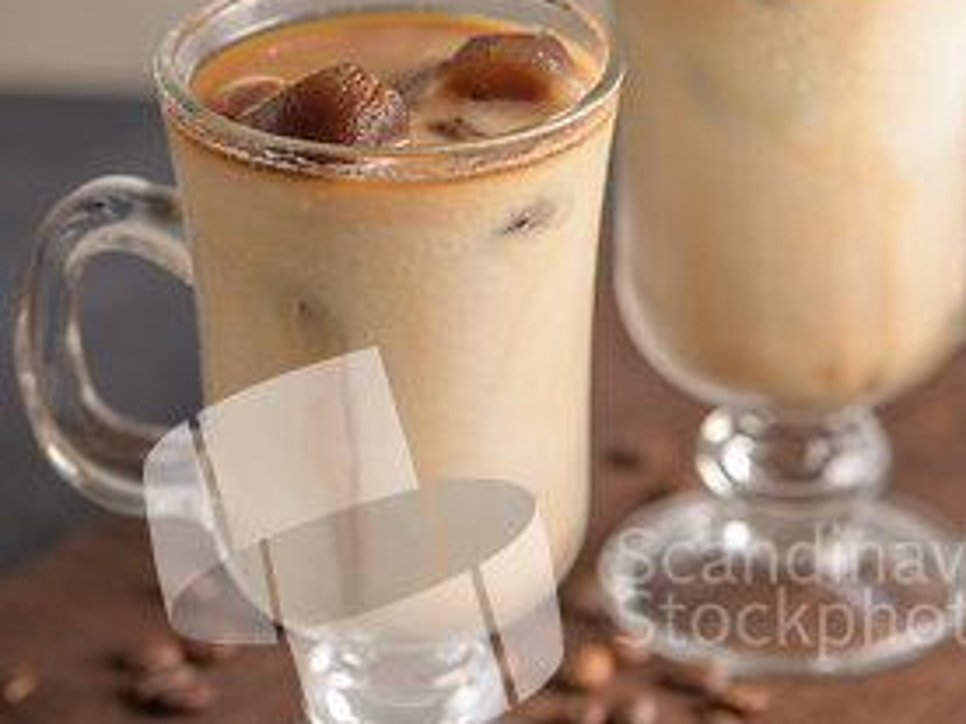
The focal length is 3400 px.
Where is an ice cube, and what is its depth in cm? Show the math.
Pixel: (337, 110)
Endpoints: (253, 110), (407, 110)
Size in the image = 407 - 253 = 154 px
True size ~ 2.3 cm
Distance = focal length * true size / size in the image = 3400 * 2.3 / 154 = 50.8 cm
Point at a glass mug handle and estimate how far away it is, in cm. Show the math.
Pixel: (61, 351)
Endpoints: (92, 183), (96, 501)
Size in the image = sqrt((96 - 92)**2 + (501 - 183)**2) = 318 px
True size ~ 5.4 cm
Distance = focal length * true size / size in the image = 3400 * 5.4 / 318 = 57.7 cm
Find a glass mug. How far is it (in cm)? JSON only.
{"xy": [362, 456], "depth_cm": 53.0}
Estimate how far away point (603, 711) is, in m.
0.620
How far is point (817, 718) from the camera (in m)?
0.622
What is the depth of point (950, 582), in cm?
66.4
